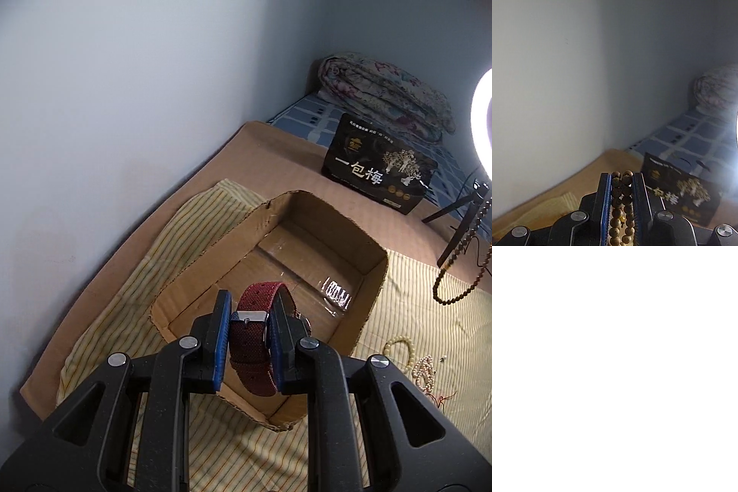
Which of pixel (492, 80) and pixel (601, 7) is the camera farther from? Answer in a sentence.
Of pixel (492, 80) and pixel (601, 7), the one farther from the camera is pixel (601, 7).

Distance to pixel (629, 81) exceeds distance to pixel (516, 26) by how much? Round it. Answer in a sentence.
From the viewpoint, pixel (629, 81) is farther than pixel (516, 26) by approximately 33cm.

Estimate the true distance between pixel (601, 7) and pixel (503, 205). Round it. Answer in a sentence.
The direct distance between pixel (601, 7) and pixel (503, 205) works out to 68cm.

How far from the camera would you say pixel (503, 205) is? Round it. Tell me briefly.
Pixel (503, 205) appears at a camera distance of 48cm.

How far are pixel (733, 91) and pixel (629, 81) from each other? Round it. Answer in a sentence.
The actual distance between pixel (733, 91) and pixel (629, 81) is close to 60cm.

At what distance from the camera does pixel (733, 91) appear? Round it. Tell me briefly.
Measured from the camera, pixel (733, 91) is 89cm away.

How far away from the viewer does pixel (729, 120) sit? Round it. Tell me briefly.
The camera depth at pixel (729, 120) is 96cm.

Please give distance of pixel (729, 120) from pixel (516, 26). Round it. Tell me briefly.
Straight-line distance, pixel (729, 120) to pixel (516, 26): 108cm.

